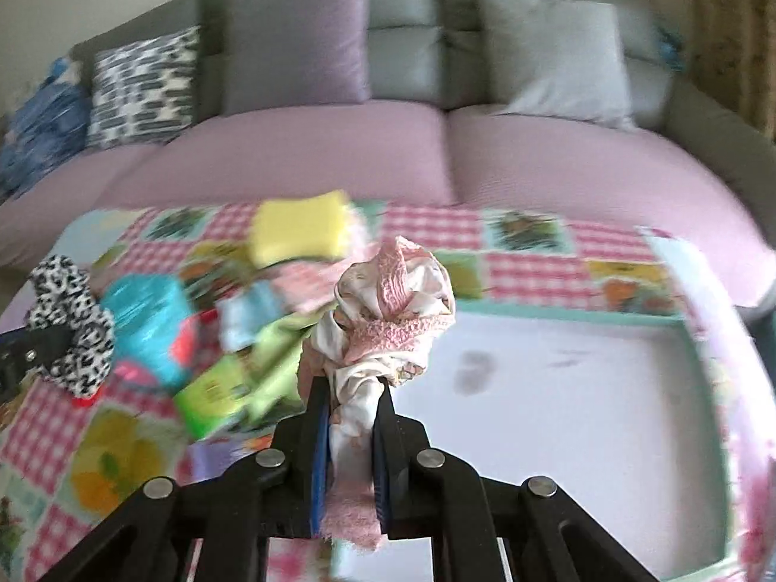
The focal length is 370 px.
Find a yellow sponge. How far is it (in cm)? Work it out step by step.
Pixel: (299, 225)
Edges: (247, 235), (353, 223)
Apparent size = sqrt((353 - 247)**2 + (235 - 223)**2) = 107 px
True size ~ 10.6 cm
Depth = focal length * true size / apparent size = 370 * 10.6 / 107 = 36.7 cm
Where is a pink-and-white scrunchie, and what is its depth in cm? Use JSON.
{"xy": [391, 318], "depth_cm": 11.8}
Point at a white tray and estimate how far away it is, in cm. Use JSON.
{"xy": [576, 396], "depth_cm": 24.2}
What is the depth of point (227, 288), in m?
0.395
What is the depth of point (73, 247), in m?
0.515
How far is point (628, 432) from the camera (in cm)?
20.7
